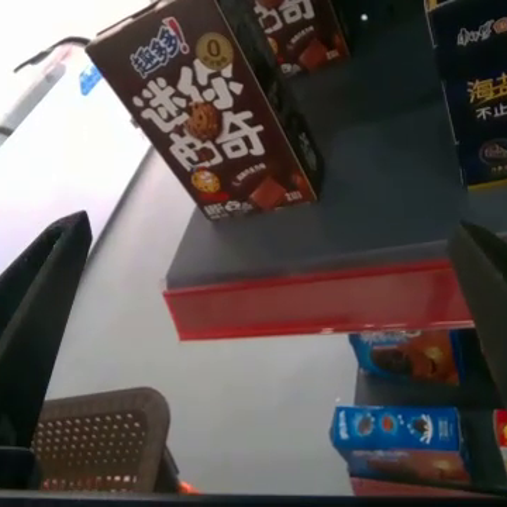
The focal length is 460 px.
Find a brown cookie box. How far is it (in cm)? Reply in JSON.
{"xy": [183, 62], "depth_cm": 25.3}
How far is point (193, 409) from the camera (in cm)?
131.7
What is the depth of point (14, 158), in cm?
196.6
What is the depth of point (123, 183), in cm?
242.3
